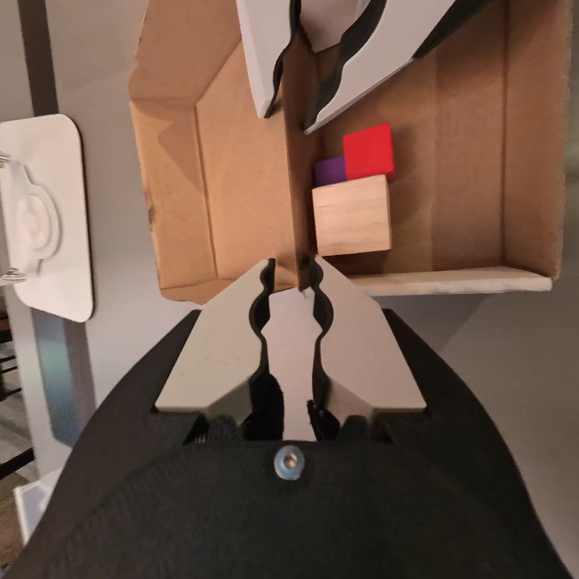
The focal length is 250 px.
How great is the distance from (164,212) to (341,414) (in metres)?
0.203

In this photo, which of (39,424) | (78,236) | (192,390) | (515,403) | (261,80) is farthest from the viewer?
(39,424)

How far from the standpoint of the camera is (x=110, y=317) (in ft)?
0.963

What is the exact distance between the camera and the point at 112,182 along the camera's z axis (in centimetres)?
25.6

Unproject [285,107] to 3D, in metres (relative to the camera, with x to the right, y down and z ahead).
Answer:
(-0.002, -0.094, 0.130)

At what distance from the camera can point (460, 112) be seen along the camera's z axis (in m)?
0.141

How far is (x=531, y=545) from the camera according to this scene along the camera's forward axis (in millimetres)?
43

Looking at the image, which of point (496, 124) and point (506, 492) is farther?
point (496, 124)

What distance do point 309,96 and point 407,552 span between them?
193mm

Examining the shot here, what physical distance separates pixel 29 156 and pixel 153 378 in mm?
389

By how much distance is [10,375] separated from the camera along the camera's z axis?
211.0 centimetres

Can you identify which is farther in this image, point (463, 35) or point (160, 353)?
point (463, 35)

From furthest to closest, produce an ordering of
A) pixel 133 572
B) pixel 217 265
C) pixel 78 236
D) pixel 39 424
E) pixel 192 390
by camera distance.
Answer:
pixel 39 424
pixel 78 236
pixel 217 265
pixel 192 390
pixel 133 572

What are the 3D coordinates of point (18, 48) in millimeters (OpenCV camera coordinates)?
(-296, -263, 276)

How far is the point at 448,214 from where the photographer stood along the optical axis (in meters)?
0.151

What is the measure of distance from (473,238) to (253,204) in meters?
0.134

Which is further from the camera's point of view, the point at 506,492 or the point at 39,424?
the point at 39,424

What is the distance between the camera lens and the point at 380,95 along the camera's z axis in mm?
154

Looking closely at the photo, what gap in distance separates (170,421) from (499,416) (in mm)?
196

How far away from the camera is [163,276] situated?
21.0 centimetres

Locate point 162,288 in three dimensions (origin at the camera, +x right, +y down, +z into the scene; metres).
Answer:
(-0.105, -0.001, 0.212)

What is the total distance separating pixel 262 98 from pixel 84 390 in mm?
406

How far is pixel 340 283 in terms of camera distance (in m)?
0.108
